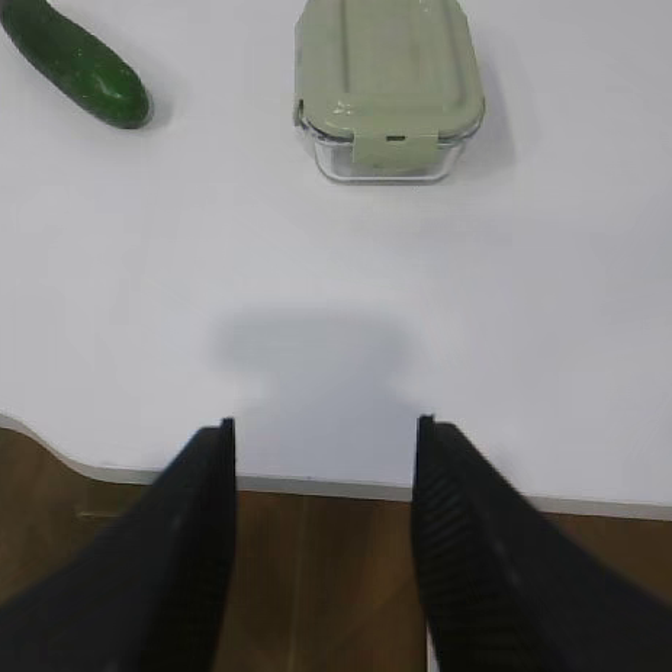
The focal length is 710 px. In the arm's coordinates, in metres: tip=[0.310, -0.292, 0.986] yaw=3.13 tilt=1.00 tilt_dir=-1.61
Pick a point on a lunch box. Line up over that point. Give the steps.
Lunch box: pixel (386, 86)
Spot straight below the gripper: (295, 651)
Error right in the picture ≈ 0.048 m
Error up in the picture ≈ 0.283 m
Picture right, in the arm's axes = (cos(yaw), sin(yaw)) = (cos(3.13), sin(3.13)) = (-1.000, 0.012)
Picture up, in the arm's axes = (-sin(yaw), cos(yaw)) = (-0.012, -1.000)
Move = error right · picture right + error up · picture up = 0.048 · (-1.000, 0.012) + 0.283 · (-0.012, -1.000) = (-0.051, -0.282) m
Target = tip + move = (0.310, -0.292) + (-0.051, -0.282) = (0.259, -0.574) m
Length of the move = √((-0.051)² + (-0.282)²) = 0.287 m
Lined up already (within 0.02 m)? 0.287 ≥ 0.02, so no
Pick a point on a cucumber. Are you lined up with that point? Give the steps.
Cucumber: pixel (71, 61)
Spot straight below the gripper: (295, 651)
Error right in the picture ≈ -0.140 m
Error up in the picture ≈ 0.330 m
Picture right, in the arm's axes = (cos(yaw), sin(yaw)) = (cos(3.13), sin(3.13)) = (-1.000, 0.012)
Picture up, in the arm's axes = (-sin(yaw), cos(yaw)) = (-0.012, -1.000)
Move = error right · picture right + error up · picture up = -0.140 · (-1.000, 0.012) + 0.330 · (-0.012, -1.000) = (0.136, -0.332) m
Target = tip + move = (0.310, -0.292) + (0.136, -0.332) = (0.446, -0.624) m
Length of the move = √(0.136² + (-0.332)²) = 0.359 m
Lined up (within 0.02 m)? 0.359 ≥ 0.02, so no
